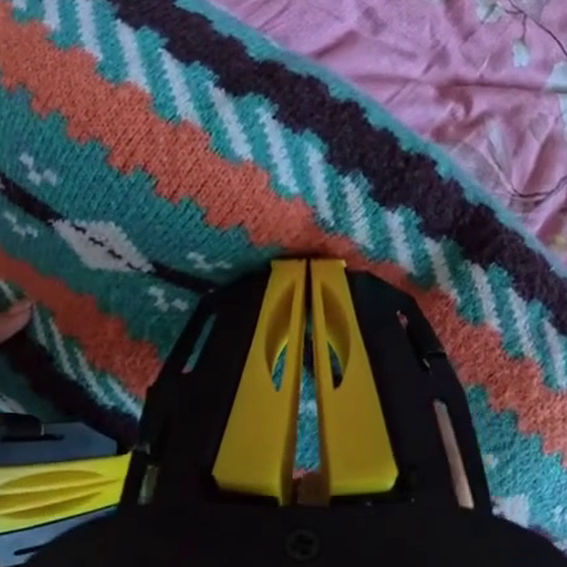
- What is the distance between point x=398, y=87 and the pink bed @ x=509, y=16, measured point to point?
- 135 millimetres
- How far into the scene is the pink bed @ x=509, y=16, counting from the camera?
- 200 millimetres
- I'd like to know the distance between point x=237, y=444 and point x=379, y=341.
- 42 millimetres
